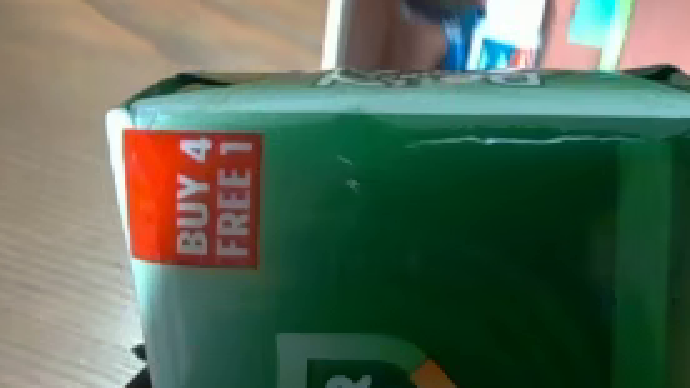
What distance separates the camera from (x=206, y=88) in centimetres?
7.2

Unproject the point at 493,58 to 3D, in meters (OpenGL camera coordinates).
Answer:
(0.046, 0.041, -0.244)

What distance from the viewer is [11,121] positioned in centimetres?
30.9

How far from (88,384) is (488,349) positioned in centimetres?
28.9

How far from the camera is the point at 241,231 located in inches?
2.66

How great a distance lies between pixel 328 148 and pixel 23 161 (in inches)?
10.73

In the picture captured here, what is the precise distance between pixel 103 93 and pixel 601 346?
262 mm

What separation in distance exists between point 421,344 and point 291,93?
0.076 ft

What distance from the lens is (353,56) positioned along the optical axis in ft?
0.678

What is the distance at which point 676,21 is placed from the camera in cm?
25.0

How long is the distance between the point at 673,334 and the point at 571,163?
17 millimetres

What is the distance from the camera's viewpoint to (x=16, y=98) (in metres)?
0.307

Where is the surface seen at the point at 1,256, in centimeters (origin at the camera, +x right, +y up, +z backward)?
(-12.8, -2.2, -32.3)

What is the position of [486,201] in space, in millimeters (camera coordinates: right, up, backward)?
(11, -1, -64)

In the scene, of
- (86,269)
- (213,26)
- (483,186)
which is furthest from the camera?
(86,269)

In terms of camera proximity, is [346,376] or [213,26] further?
[213,26]

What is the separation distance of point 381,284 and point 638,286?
2.1 cm

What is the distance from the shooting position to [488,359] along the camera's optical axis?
2.63 inches

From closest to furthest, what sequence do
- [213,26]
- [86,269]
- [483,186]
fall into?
[483,186] < [213,26] < [86,269]

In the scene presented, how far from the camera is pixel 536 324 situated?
2.59 inches

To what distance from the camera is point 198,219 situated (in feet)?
0.223

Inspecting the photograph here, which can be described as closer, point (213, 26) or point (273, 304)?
point (273, 304)

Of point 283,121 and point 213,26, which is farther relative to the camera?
point 213,26
